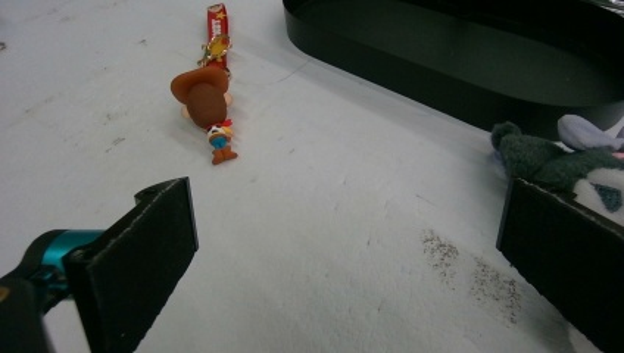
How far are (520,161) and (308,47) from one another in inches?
7.50

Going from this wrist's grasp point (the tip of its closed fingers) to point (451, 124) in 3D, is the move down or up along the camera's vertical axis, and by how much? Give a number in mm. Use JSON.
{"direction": "up", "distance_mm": 42}

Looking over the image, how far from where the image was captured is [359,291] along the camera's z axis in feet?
0.494

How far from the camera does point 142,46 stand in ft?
1.026

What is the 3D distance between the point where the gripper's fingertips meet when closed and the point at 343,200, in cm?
7.2

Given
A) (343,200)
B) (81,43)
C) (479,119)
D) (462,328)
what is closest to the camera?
(462,328)

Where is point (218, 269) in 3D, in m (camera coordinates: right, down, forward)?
(-0.047, 0.048, 0.162)

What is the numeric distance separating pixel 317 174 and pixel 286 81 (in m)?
0.102

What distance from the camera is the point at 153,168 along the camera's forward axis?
20.9 centimetres

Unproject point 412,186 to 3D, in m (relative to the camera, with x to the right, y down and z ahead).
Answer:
(0.059, 0.006, 0.187)

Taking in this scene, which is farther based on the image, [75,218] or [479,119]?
[479,119]

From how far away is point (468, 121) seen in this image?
21.8 cm

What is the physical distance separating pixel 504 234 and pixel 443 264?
7.5 centimetres

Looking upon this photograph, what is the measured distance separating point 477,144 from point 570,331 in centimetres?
11.1

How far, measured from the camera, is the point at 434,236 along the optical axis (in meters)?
0.166

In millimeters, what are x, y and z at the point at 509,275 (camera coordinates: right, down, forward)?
(94, 47, 151)

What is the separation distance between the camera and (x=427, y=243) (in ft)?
0.538

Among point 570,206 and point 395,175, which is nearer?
point 570,206

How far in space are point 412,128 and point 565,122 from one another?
83 millimetres

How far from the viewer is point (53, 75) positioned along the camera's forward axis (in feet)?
0.949

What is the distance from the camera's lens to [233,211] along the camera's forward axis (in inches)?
7.24

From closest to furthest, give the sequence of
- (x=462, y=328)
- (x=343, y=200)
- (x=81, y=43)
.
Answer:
(x=462, y=328), (x=343, y=200), (x=81, y=43)

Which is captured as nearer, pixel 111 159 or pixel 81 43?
pixel 111 159

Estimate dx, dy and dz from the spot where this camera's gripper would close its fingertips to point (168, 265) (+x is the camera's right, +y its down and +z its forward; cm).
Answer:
(-4.3, 1.5, -3.7)

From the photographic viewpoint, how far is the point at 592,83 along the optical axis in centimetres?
23.8

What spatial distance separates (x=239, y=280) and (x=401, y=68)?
0.581 ft

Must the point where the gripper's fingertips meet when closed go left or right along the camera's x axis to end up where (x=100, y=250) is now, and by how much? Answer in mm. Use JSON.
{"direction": "left", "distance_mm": 46}
